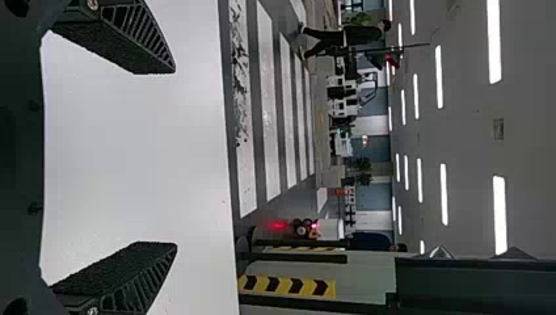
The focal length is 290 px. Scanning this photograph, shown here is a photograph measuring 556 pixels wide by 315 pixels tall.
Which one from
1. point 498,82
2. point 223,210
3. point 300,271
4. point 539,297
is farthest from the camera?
point 498,82

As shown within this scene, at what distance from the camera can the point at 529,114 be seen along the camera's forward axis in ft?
9.367

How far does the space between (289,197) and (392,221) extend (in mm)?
8064

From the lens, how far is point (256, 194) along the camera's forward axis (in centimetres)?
287.3

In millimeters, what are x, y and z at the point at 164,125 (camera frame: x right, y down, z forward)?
(-171, -45, 413)

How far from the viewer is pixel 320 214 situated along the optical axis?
7167mm

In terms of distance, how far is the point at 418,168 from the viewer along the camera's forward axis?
798.4cm

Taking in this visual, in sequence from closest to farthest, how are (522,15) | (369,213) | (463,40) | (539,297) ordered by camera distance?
(539,297), (522,15), (463,40), (369,213)

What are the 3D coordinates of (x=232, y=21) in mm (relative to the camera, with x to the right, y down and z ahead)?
(-431, -1169, 2463)

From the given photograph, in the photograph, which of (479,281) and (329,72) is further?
(329,72)

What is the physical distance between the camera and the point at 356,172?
1120.4 cm

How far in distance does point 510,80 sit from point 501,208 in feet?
4.955

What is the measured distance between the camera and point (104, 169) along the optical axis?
1.017 ft

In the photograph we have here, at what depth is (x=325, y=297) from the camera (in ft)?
6.934

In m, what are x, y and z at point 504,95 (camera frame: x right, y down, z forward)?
(2.592, -0.715, 3.298)

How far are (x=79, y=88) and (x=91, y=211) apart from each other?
12.7 cm

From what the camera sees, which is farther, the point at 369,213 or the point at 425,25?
the point at 369,213

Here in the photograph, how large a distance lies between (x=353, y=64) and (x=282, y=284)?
28.187 feet

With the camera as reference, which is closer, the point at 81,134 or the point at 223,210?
the point at 81,134

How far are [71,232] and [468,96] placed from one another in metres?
5.213

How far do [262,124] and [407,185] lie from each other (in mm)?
8360

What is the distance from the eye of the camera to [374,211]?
11.052 m

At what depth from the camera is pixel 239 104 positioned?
8.375ft
